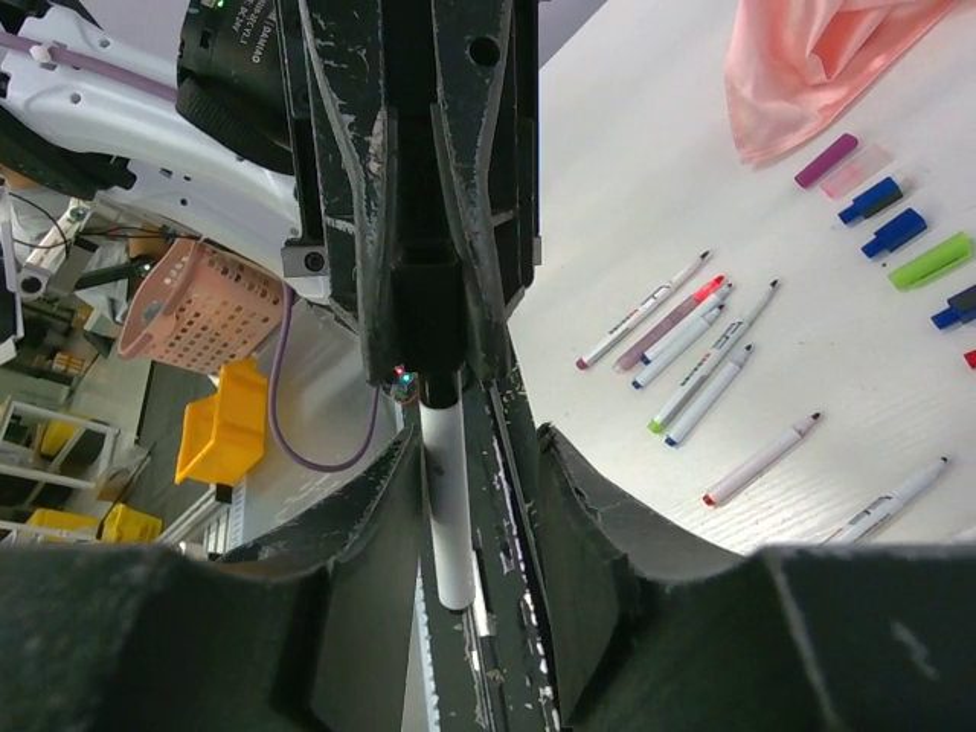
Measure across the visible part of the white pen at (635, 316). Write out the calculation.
Physical span: about 13.5 cm
Edge pixels: (578, 368), (708, 252)
Span in the image = sqrt((708 - 578)^2 + (368 - 252)^2) = 174 px
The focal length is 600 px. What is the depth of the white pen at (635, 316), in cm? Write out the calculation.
Depth = focal length * physical span / span in the image = 600 * 13.5 / 174 = 46.6 cm
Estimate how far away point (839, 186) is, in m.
0.396
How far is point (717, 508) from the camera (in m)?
0.379
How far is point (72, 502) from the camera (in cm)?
423.5
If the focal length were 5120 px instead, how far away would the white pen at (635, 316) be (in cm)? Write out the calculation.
Depth = focal length * physical span / span in the image = 5120 * 13.5 / 174 = 397.2 cm
